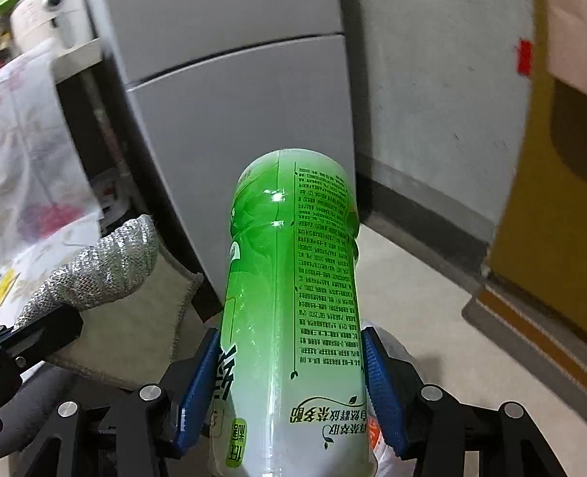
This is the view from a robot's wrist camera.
**Question:** Say the depth of pixel [527, 185]. Use mm.
**Answer:** 452 mm

**Question:** Estimate depth: pixel [296, 19]. Use mm.
**Answer:** 500 mm

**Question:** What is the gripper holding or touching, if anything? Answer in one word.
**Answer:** bottle

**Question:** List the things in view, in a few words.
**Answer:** green bottle, black gripper, grey panels, grey padded object, floor

**Question:** Range to the green tea bottle at [296, 318]? Use mm.
**Answer:** 98 mm

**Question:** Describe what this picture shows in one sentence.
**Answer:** A black gripper holds a shiny green bottle above a pale floor, with grey cabinet-like panels behind it and a grey padded object at the left.

